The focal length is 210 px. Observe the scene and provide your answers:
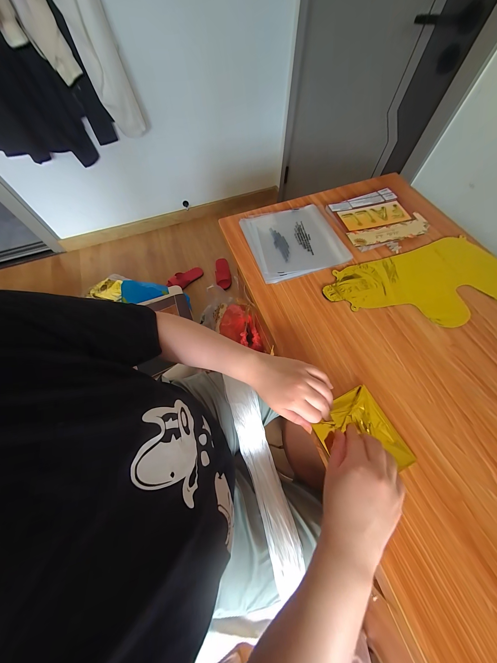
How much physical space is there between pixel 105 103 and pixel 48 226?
870 millimetres

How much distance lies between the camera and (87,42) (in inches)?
31.51

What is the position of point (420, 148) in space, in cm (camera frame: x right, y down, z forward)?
(55.4, -58.6, 68.6)

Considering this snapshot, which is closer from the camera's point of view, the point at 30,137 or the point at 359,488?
the point at 359,488

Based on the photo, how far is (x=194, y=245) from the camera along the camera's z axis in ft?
5.040

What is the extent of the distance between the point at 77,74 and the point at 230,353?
134.1cm

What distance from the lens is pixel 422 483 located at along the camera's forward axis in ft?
0.995

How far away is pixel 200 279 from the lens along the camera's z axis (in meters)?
1.440

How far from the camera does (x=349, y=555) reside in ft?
0.729

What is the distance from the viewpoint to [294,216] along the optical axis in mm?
544

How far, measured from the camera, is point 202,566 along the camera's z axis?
0.226 m

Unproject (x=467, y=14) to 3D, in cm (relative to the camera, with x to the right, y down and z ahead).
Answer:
(52.9, -76.6, 51.6)

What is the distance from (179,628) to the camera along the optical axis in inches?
7.09

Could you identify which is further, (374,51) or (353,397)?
(374,51)

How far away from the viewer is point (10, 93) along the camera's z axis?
32.37 inches

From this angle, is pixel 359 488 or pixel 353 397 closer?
pixel 359 488

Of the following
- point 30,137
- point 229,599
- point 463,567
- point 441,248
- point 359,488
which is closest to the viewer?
point 359,488

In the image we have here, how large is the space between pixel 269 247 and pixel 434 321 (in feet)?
1.249

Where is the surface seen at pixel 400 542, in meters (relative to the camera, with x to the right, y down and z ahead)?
(0.200, 0.277, 0.281)

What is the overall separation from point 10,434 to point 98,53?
1.423m

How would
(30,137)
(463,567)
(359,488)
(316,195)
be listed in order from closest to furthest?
1. (359,488)
2. (463,567)
3. (316,195)
4. (30,137)

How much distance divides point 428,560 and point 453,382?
0.255 metres

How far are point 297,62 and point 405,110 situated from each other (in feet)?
2.357
